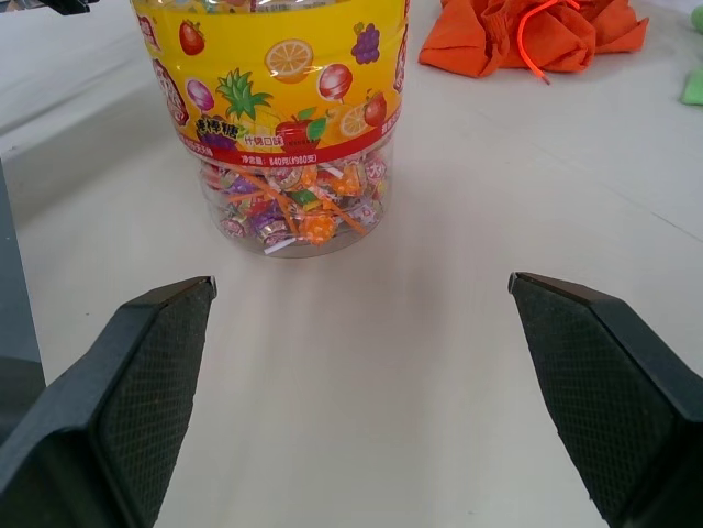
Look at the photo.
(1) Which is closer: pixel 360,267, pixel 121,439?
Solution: pixel 121,439
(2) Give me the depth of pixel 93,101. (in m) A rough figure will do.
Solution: 0.44 m
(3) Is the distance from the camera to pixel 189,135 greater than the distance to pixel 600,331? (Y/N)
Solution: Y
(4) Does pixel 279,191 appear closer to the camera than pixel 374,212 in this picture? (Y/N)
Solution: Y
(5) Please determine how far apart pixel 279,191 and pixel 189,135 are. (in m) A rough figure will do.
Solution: 0.05 m
